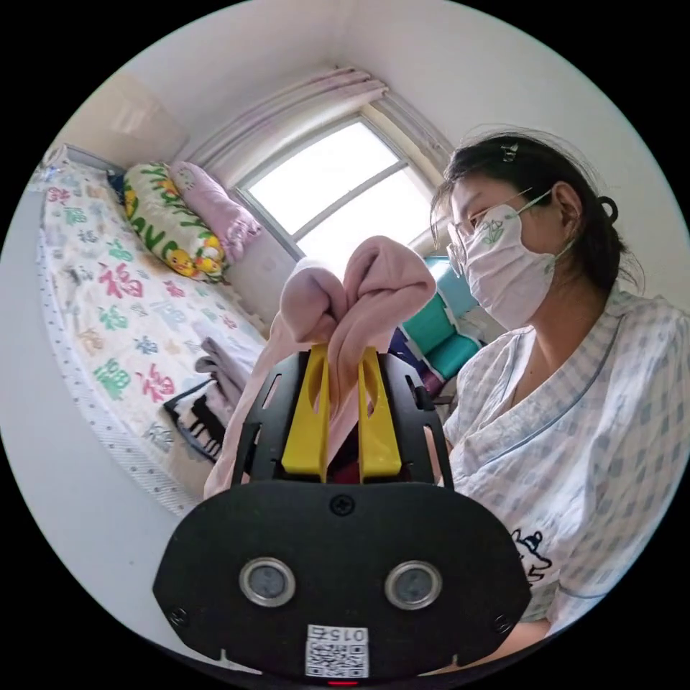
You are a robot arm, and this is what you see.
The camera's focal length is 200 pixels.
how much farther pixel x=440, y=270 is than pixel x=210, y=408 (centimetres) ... 71.5
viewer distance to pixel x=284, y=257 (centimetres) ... 158.5
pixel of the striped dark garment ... x=199, y=420
